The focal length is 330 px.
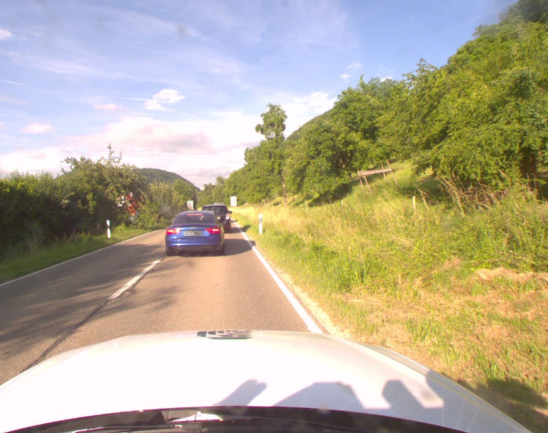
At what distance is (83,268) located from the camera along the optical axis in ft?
26.4

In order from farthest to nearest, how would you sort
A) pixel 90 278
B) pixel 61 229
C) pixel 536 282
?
pixel 61 229
pixel 90 278
pixel 536 282

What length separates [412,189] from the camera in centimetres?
1992

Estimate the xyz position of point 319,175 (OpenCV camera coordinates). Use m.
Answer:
(3.19, -3.09, 26.24)

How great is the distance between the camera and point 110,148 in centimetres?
2449

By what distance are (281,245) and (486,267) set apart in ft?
19.7

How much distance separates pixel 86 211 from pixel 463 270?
18.5 metres

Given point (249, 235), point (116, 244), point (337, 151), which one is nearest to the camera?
point (116, 244)

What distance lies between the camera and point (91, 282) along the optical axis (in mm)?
6449

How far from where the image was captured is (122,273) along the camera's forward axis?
7.30m

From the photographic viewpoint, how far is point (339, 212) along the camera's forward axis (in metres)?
13.7

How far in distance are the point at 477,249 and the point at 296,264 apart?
341 centimetres

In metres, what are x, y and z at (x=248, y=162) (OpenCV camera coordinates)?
(-4.10, -7.63, 47.64)

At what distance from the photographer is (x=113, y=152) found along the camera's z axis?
24.9 m

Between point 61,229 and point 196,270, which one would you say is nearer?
point 196,270

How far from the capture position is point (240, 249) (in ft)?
38.0

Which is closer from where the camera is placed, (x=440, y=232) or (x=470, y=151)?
(x=440, y=232)

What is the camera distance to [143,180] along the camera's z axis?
2823cm

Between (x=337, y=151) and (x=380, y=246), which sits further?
(x=337, y=151)

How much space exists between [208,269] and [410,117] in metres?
9.81

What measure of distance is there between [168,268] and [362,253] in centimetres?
449

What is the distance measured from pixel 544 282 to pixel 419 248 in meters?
2.16

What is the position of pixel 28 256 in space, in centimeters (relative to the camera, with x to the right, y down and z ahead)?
(-875, 144, 1063)
